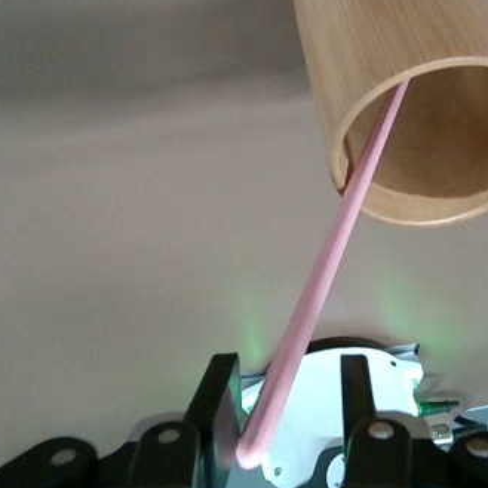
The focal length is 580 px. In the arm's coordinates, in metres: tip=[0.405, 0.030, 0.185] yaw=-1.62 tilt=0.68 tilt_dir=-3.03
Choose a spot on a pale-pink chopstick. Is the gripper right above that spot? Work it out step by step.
Pale-pink chopstick: pixel (334, 260)
Where the gripper would land: (256, 32)
Error right in the picture: about 0.016 m
Error up in the picture: about 0.014 m (as if seen from straight overhead; perspective puts the point's pixel below the landing spot)
Picture right, in the arm's axes = (cos(yaw), sin(yaw)) = (cos(-1.62), sin(-1.62)) = (-0.049, -0.999)
Picture up, in the arm's axes = (-sin(yaw), cos(yaw)) = (0.999, -0.049)
Move = error right * picture right + error up * picture up = 0.016 * (-0.049, -0.999) + 0.014 * (0.999, -0.049) = (0.013, -0.017) m
Goal = tip + move = (0.405, 0.030) + (0.013, -0.017) = (0.418, 0.013) m
Length of the move = sqrt(0.013^2 + (-0.017)^2) = 0.021 m
Lined up (within 0.02 m)? 0.021 >= 0.02, so no
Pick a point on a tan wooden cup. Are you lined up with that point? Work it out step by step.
Tan wooden cup: pixel (405, 36)
Where the gripper would land: (256, 32)
Error right in the picture: about 0.046 m
Error up in the picture: about 0.060 m
Picture right, in the arm's axes = (cos(yaw), sin(yaw)) = (cos(-1.62), sin(-1.62)) = (-0.049, -0.999)
Picture up, in the arm's axes = (-sin(yaw), cos(yaw)) = (0.999, -0.049)
Move = error right * picture right + error up * picture up = 0.046 * (-0.049, -0.999) + 0.060 * (0.999, -0.049) = (0.058, -0.049) m
Goal = tip + move = (0.405, 0.030) + (0.058, -0.049) = (0.463, -0.019) m
Length of the move = sqrt(0.058^2 + (-0.049)^2) = 0.076 m
Lined up (within 0.02 m)? 0.076 >= 0.02, so no
